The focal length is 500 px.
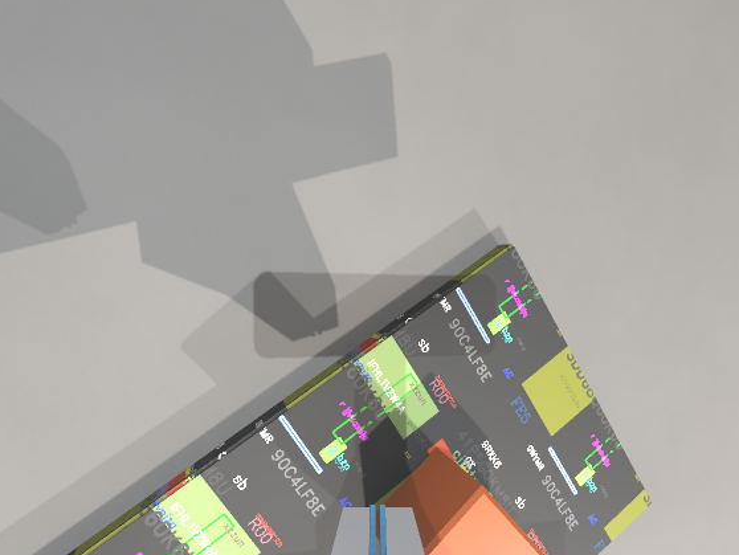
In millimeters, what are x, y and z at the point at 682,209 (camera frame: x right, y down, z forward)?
(130, -28, 204)

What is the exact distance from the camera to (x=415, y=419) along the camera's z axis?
0.162 m

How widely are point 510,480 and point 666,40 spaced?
0.599 feet

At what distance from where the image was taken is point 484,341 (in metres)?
0.169

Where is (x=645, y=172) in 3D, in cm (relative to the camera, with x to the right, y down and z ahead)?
(11.1, -4.2, 19.8)

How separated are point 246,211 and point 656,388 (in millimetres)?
178

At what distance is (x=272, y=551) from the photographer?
149 millimetres

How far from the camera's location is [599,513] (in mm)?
185

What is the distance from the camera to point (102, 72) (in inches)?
5.55

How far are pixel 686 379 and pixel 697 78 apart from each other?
0.125 meters

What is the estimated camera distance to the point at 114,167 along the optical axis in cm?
14.2

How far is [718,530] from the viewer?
0.217m

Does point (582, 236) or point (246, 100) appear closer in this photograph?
point (246, 100)

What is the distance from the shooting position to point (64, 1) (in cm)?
13.8

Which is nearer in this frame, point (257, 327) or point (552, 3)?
point (257, 327)

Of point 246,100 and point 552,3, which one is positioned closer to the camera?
point 246,100

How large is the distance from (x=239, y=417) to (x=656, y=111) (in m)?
0.196
